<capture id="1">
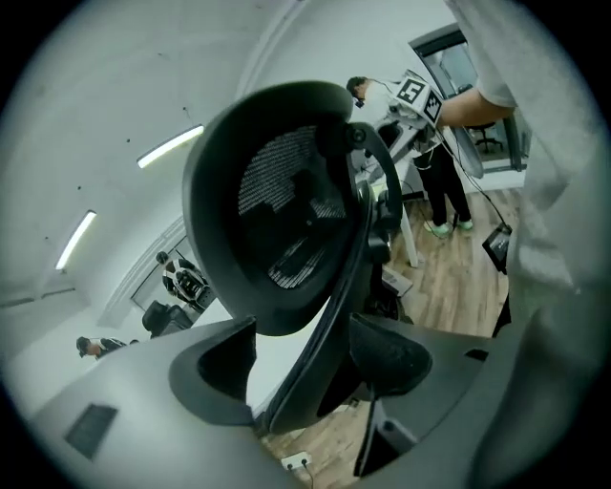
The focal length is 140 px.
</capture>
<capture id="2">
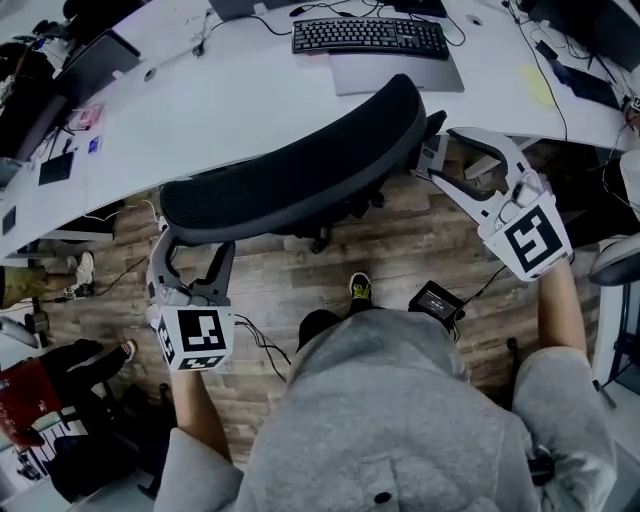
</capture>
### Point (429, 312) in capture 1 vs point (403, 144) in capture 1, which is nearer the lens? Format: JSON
{"value": "point (403, 144) in capture 1"}

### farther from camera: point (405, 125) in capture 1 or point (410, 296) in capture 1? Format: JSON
{"value": "point (410, 296) in capture 1"}

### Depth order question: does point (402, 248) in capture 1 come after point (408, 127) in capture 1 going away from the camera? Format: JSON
{"value": true}

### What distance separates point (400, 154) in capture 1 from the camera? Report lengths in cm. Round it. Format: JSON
{"value_cm": 23}

